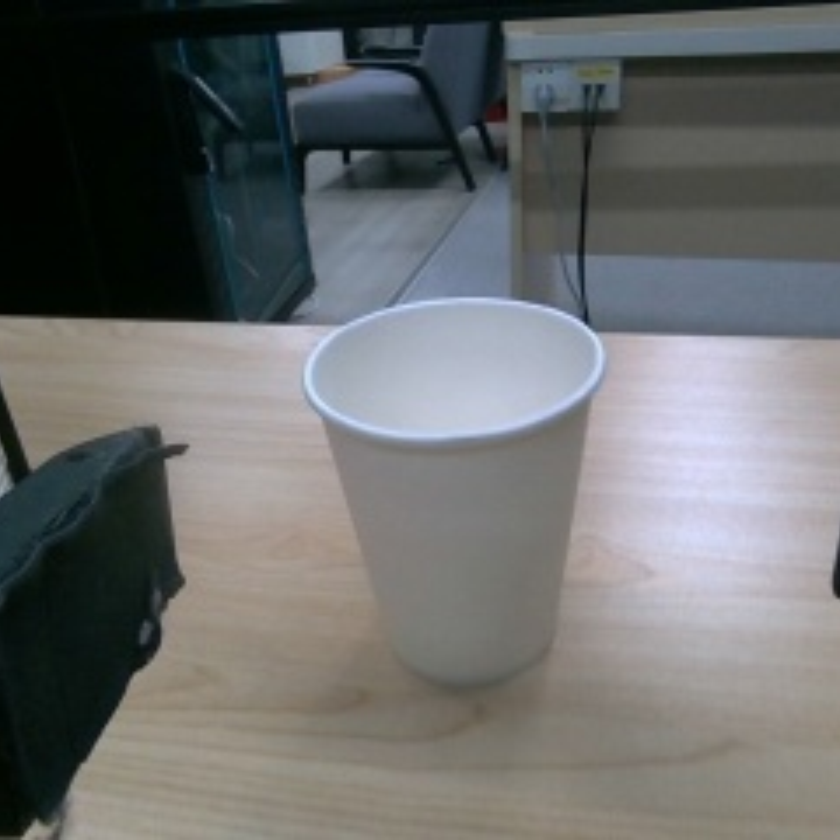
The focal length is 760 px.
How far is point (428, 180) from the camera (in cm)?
343.9
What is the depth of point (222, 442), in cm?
33.8
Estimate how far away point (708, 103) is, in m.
1.287
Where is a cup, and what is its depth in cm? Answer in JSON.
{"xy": [463, 477], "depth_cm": 16.7}
